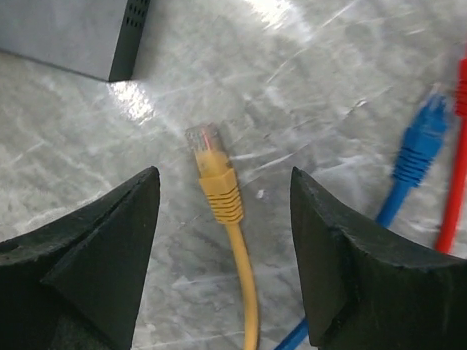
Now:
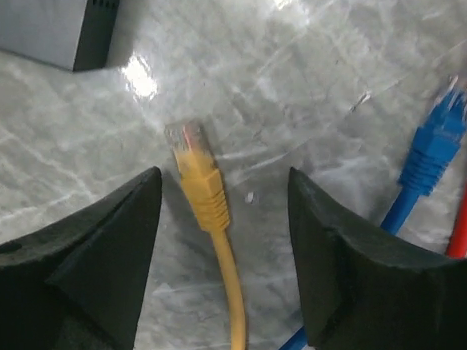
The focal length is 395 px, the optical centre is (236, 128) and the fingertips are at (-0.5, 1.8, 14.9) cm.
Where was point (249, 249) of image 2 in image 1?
[260, 241]
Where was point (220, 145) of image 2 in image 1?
[234, 147]
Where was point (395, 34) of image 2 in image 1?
[385, 48]
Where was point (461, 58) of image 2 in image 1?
[442, 68]
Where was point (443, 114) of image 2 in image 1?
[428, 115]
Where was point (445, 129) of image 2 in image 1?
[430, 128]
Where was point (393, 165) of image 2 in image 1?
[387, 162]
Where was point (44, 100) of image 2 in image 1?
[75, 109]
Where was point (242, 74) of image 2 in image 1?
[253, 84]
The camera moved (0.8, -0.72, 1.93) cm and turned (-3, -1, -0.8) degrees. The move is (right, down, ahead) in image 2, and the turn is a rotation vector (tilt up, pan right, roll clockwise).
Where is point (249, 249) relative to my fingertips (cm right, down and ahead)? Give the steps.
Same point in image 1: (260, 241)
Lens distortion: small
Corrected for the turn = (260, 241) rotated by (3, 1, 0.8) degrees = (265, 219)
Shift in y = 219 - 249 = -30 px
Pixels from centre = 219 - 128 = 91 px
Depth = (focal length * move down - pixels from centre * move ahead) / shift = (395 * (-0.72) - 91 * 1.93) / (-30) = (-284.4 - 175.63) / (-30) = -460.03 / (-30) = 15.3 cm
Right of the camera = (x - centre x) * depth / focal length = (249 - 236) * 15.3 / 395 = 0.5 cm
Down from the camera = (y - centre y) * depth / focal length = (249 - 128) * 15.3 / 395 = 4.7 cm
From the fingertips = (right, down, depth) - fingertips = (0.5, 4.7, 15.3) - (-0.5, 1.8, 14.9) = (1.0, 2.9, 0.4) cm
Would closing now pinch that exact spot? no
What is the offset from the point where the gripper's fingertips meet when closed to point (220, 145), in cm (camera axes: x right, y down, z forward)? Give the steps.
Same point in image 1: (234, 147)
Lens distortion: small
Corrected for the turn = (234, 147) rotated by (3, 1, 0.8) degrees = (241, 126)
Shift in x = 241 - 220 = 21 px
Pixels from centre = 241 - 236 = 5 px
Depth = (focal length * move right - pixels from centre * move ahead) / shift = (395 * 0.8 - 5 * 1.93) / 21 = (316 - 9.65) / 21 = 306.35 / 21 = 14.6 cm
Right of the camera = (x - centre x) * depth / focal length = (220 - 236) * 14.6 / 395 = -0.6 cm
Down from the camera = (y - centre y) * depth / focal length = (145 - 128) * 14.6 / 395 = 0.6 cm
From the fingertips = (right, down, depth) - fingertips = (-0.6, 0.6, 14.6) - (-0.5, 1.8, 14.9) = (-0.1, -1.2, -0.3) cm
Would closing now pinch that exact spot? maybe
